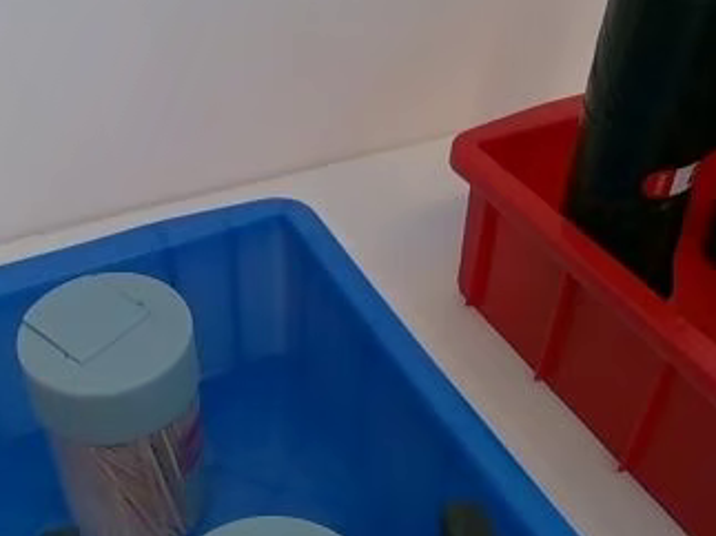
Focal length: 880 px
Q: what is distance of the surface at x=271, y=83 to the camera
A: 16.0 in
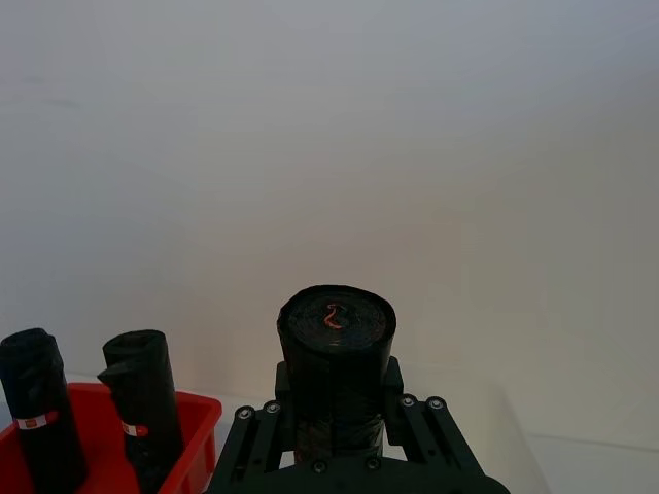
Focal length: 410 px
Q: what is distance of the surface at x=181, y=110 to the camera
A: 16.4 in
